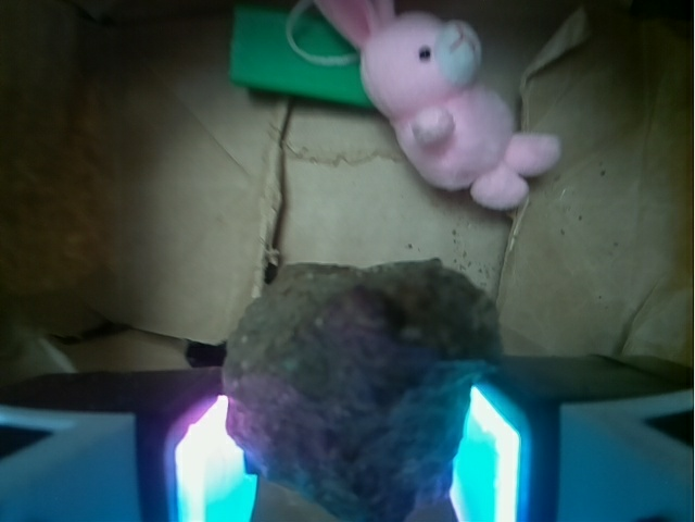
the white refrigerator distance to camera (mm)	not in view
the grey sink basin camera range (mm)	no grey sink basin visible
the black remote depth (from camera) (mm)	black remote not visible
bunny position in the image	<445, 98>
